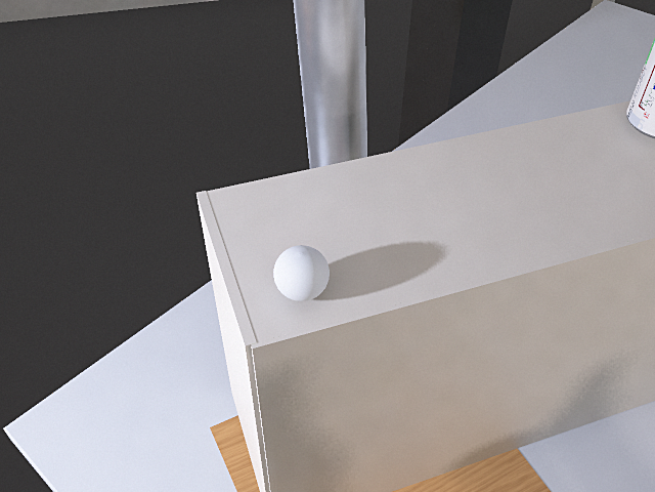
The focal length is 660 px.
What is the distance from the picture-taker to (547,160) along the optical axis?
0.594 metres

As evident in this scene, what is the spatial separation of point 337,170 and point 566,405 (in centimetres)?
35.7

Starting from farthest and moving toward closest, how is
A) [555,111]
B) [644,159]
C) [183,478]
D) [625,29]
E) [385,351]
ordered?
1. [625,29]
2. [555,111]
3. [183,478]
4. [644,159]
5. [385,351]

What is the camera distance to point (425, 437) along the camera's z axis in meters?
0.631

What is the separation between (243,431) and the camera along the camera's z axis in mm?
738

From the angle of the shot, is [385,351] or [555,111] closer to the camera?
[385,351]

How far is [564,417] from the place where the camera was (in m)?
0.716

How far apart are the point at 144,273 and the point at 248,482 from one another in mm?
1292

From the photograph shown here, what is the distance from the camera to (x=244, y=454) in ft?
2.375

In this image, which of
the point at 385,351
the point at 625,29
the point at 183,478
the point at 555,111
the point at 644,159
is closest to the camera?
the point at 385,351

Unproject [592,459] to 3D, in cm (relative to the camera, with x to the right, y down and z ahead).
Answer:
(29.1, 23.5, 72.2)

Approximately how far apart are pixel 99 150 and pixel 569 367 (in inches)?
79.87

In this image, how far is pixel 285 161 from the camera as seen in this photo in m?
2.276

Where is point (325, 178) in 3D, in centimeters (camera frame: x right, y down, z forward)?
(-0.1, -5.9, 57.4)

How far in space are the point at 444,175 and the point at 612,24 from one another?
1104 millimetres

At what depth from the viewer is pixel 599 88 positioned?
4.137 ft

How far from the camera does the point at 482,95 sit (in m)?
1.241

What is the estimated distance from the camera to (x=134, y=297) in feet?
6.022

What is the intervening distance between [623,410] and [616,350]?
16.1 cm

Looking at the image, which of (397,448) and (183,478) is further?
(183,478)

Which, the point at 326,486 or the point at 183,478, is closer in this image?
the point at 326,486

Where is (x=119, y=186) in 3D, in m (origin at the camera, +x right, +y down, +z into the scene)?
(-0.691, -0.199, 2.178)

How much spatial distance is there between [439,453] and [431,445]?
27 millimetres
